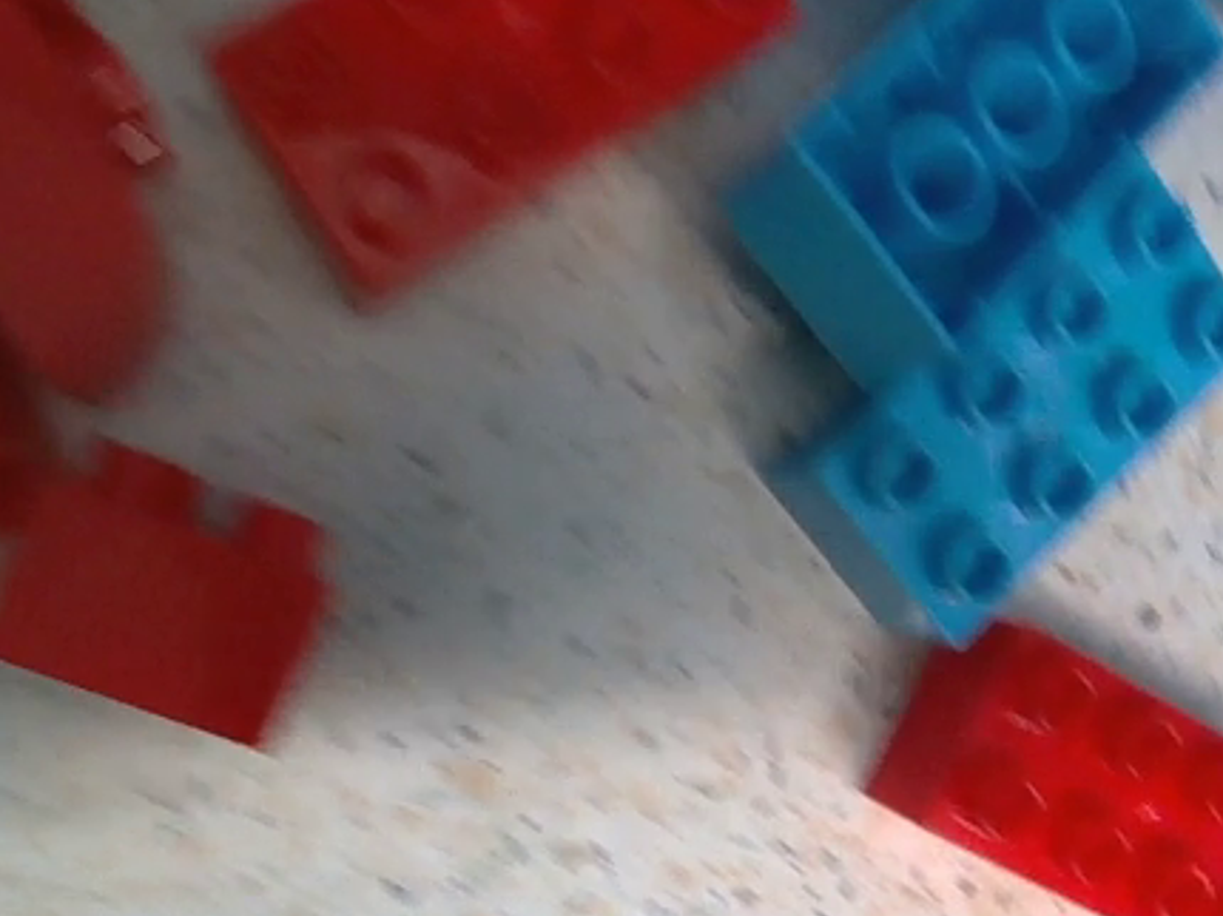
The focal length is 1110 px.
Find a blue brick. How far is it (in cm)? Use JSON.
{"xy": [934, 496], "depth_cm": 14.1}
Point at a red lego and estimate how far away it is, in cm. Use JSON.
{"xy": [1031, 752], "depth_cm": 15.1}
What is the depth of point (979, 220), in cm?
13.2
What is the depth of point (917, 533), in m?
0.144
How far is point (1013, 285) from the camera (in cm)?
13.2
